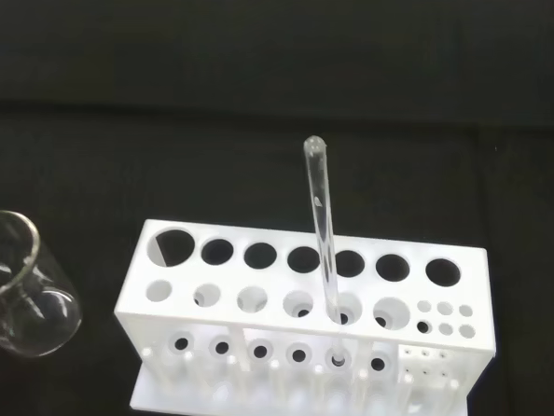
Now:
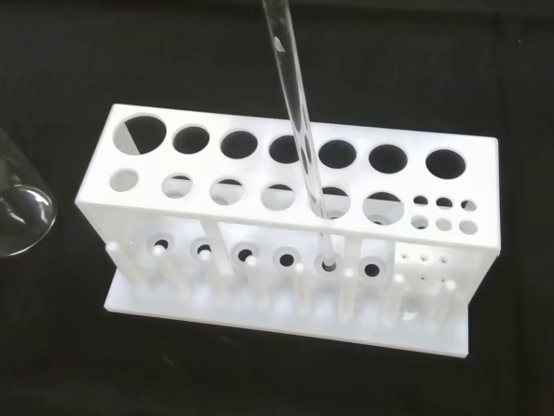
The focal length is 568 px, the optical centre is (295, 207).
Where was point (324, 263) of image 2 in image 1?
[333, 358]
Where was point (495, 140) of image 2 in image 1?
[484, 250]
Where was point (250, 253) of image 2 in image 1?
[265, 349]
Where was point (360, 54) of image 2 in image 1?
[356, 160]
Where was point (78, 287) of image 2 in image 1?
[105, 386]
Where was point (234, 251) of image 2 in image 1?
[250, 348]
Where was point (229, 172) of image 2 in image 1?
[254, 282]
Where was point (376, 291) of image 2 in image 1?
[383, 385]
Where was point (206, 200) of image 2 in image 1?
[234, 308]
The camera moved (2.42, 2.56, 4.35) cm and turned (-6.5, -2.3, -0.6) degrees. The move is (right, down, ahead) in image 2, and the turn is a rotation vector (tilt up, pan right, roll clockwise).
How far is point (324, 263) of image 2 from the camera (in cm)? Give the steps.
Match in image 1: (333, 358)
Lens distortion: small
Without the rotation = (333, 358) rotated by (6.5, 2.3, 0.6) degrees = (354, 292)
Shift in x = 354 − 324 = 30 px
Pixels from centre = 354 − 295 = 59 px
Depth = (focal length × move right − pixels from centre × move ahead) / shift = (568 × 2.42 − 59 × 4.35) / 30 = (1374.56 − 256.65) / 30 = 1117.91 / 30 = 37.3 cm
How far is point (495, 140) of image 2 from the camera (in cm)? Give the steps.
Match in image 1: (484, 250)
Lens distortion: small
Without the rotation = (484, 250) rotated by (6.5, 2.3, 0.6) degrees = (509, 188)
Shift in y = 188 − 140 = 48 px
Pixels from centre = 188 − 207 = -19 px
Depth = (focal length × move down − pixels from centre × move ahead) / shift = (568 × 2.56 − (-19) × 4.35) / 48 = (1454.08 − (-82.65)) / 48 = 1536.73 / 48 = 32.0 cm
